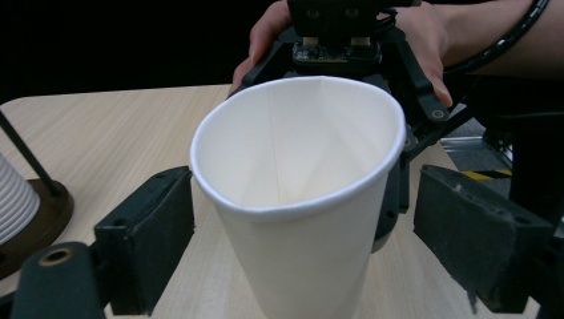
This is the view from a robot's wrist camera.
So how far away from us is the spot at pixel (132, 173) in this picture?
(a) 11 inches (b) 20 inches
a
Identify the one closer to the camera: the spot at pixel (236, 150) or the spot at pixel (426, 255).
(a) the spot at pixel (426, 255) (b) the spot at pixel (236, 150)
b
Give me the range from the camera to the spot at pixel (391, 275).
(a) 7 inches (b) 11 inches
a
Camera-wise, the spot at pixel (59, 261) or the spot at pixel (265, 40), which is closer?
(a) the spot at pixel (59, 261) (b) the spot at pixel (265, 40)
a
